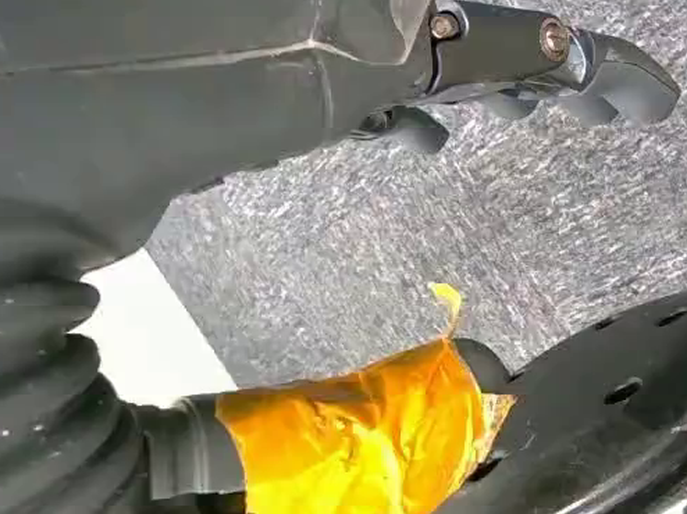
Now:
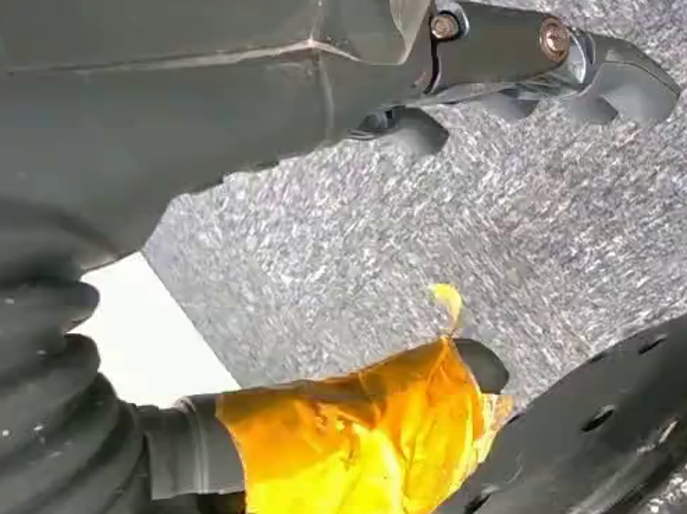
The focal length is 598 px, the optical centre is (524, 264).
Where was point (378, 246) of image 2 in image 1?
[348, 186]
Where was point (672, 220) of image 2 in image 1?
[652, 189]
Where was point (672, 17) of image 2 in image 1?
out of view
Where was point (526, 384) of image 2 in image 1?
[487, 339]
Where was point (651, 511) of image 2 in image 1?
out of view
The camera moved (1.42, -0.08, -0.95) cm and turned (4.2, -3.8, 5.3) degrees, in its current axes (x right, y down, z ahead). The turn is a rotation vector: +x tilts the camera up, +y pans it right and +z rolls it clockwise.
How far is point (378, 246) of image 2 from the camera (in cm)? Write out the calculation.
In image 1: (348, 186)
Lens distortion: small
With the camera's turn undone = (348, 186) rotated by (-4.2, 3.8, -5.3) degrees = (387, 246)
Disparity in x = 387 - 378 = 9 px, too small to triangulate
Estimated depth: about 85.1 cm
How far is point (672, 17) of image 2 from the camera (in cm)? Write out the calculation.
In image 1: out of view, so can't triangulate
Estimated depth: about 57.1 cm
